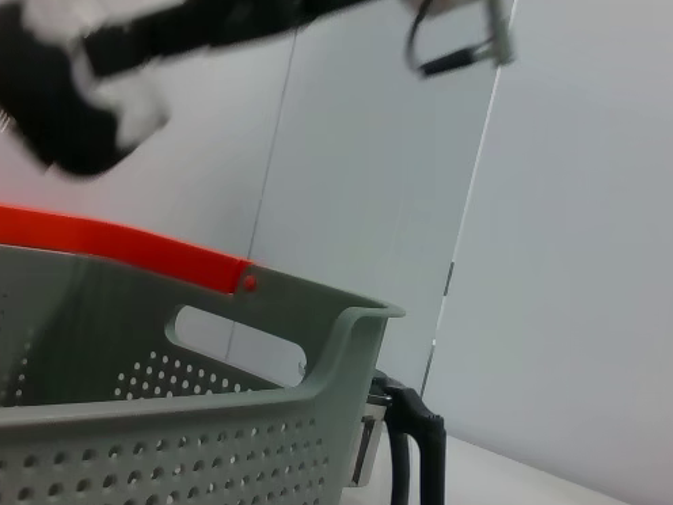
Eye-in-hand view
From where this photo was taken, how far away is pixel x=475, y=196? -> 39.1 in
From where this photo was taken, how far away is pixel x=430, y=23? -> 33.0 in
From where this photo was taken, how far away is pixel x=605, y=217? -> 36.1 in
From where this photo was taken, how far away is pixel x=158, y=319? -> 20.7 in
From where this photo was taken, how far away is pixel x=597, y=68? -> 36.6 in
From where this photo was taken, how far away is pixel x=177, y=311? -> 20.8 in
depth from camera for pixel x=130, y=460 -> 11.0 in
